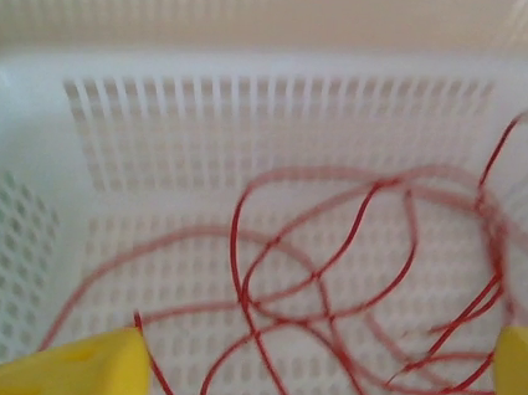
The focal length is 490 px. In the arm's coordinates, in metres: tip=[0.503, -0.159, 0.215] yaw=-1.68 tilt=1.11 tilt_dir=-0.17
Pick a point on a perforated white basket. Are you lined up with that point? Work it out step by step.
Perforated white basket: pixel (59, 160)
Going straight down, the gripper lands: below the picture
Offset right in the picture ≈ -0.136 m
Offset up in the picture ≈ 0.151 m
Picture right, in the arm's axes = (cos(yaw), sin(yaw)) = (cos(-1.68), sin(-1.68)) = (-0.109, -0.994)
Picture up, in the arm's axes = (-sin(yaw), cos(yaw)) = (0.994, -0.109)
Move = offset right · picture right + offset up · picture up = -0.136 · (-0.109, -0.994) + 0.151 · (0.994, -0.109) = (0.165, 0.119) m
Goal = tip + move = (0.503, -0.159) + (0.165, 0.119) = (0.668, -0.040) m
Length of the move = √(0.165² + 0.119²) = 0.203 m
Lined up (within 0.02 m)? 0.203 ≥ 0.02, so no
